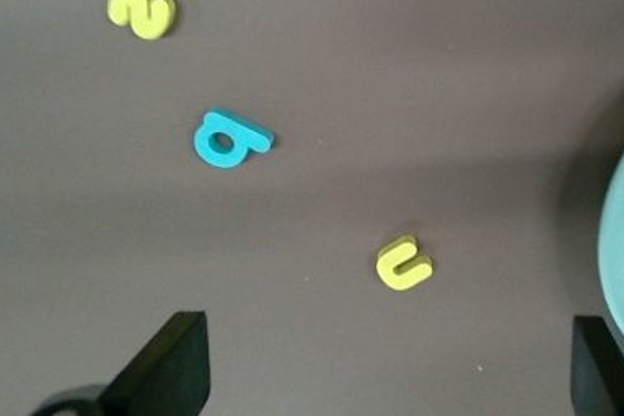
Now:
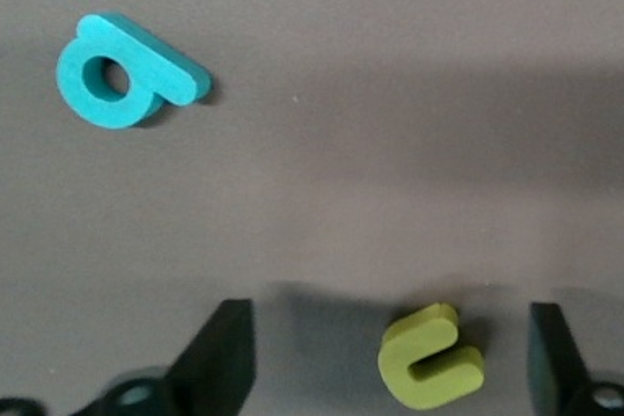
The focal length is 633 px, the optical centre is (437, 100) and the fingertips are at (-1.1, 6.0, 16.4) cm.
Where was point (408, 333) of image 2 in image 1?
[391, 251]
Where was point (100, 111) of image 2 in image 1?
[219, 160]
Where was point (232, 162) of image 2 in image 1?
[289, 176]
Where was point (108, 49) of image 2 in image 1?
[220, 128]
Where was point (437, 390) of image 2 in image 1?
[408, 279]
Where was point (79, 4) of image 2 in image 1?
[200, 104]
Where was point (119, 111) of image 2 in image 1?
[229, 158]
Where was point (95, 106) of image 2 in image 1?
[216, 158]
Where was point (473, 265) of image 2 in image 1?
[423, 214]
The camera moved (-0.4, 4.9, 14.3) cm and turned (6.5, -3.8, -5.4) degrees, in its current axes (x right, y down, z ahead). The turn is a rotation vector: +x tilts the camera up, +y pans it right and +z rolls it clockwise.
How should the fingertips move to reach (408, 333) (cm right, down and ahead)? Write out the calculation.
Match in image 1: (391, 251)
Lens distortion: small
Corrected for the turn = (391, 251) rotated by (-6.5, 3.8, 5.4) degrees = (414, 325)
Parallax in y = 325 − 333 = -8 px, too small to triangulate
Depth by eye ≈ 15.8 cm
Right of the camera = (x − centre x) × depth ÷ focal length = (408 − 437) × 15.8 ÷ 633 = -0.7 cm
Down from the camera = (y − centre y) × depth ÷ focal length = (333 − 100) × 15.8 ÷ 633 = 5.8 cm
From the fingertips = (right, down, depth) − fingertips = (-0.7, 5.8, 15.8) − (-1.1, 6.0, 16.4) = (0.4, -0.2, -0.6) cm
Between the fingers? yes
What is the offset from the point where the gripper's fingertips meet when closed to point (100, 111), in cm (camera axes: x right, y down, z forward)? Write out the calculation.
Match in image 1: (219, 160)
Lens distortion: small
Corrected for the turn = (219, 160) rotated by (-6.5, 3.8, 5.4) degrees = (254, 213)
Parallax in x = 254 − 100 = 154 px
Pixels from centre = 254 − 437 = -183 px
Depth = (focal length × move right − pixels from centre × move ahead) ÷ parallax = (633 × (-0.4) − (-183) × 14.3) ÷ 154 = (-253.2 − (-2616.9)) ÷ 154 = 2363.7 ÷ 154 = 15.3 cm
Right of the camera = (x − centre x) × depth ÷ focal length = (100 − 437) × 15.3 ÷ 633 = -8.1 cm
Down from the camera = (y − centre y) × depth ÷ focal length = (111 − 100) × 15.3 ÷ 633 = 0.3 cm
From the fingertips = (right, down, depth) − fingertips = (-8.1, 0.3, 15.3) − (-1.1, 6.0, 16.4) = (-7.0, -5.7, -1.1) cm
Between the fingers? no
